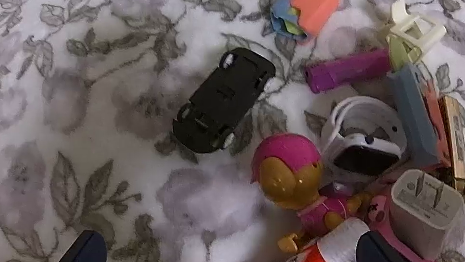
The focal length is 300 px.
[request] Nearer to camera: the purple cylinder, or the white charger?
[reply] The white charger.
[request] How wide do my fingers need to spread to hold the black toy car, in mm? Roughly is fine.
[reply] 34 millimeters.
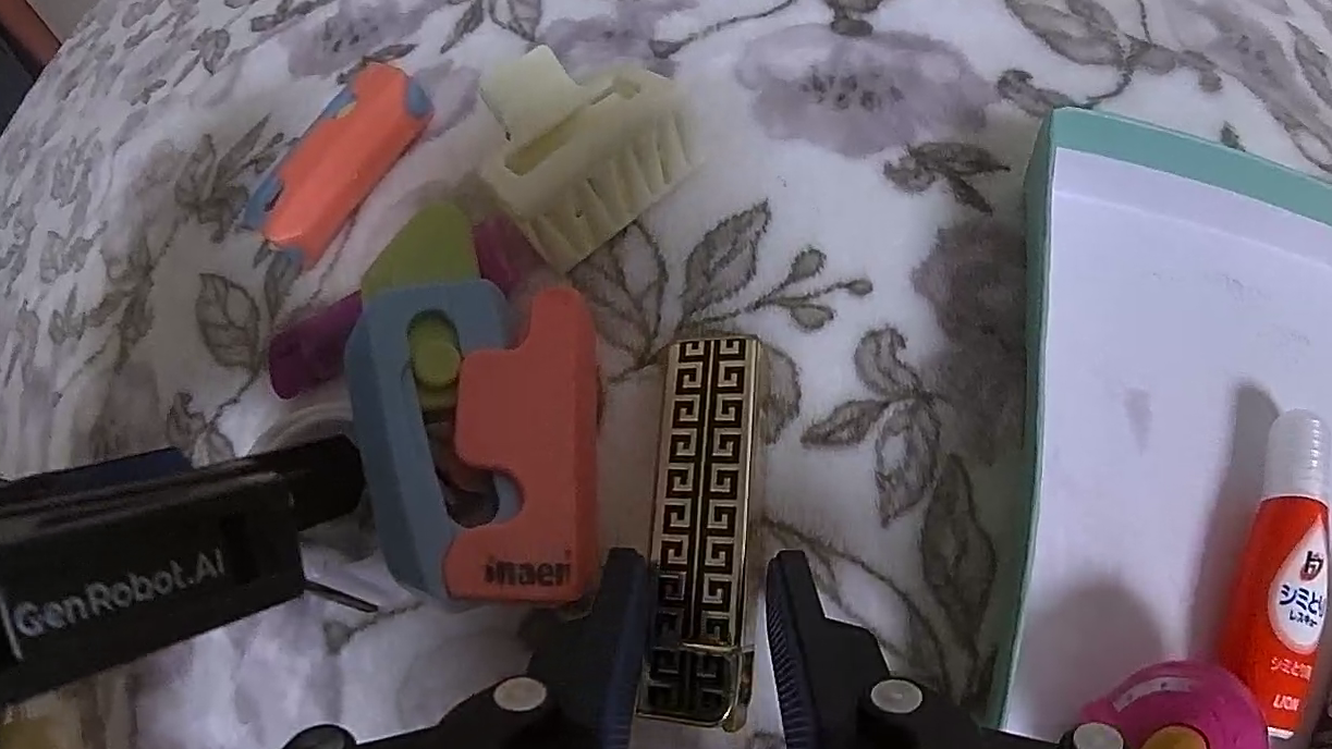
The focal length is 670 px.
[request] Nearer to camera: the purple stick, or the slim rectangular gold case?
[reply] The slim rectangular gold case.
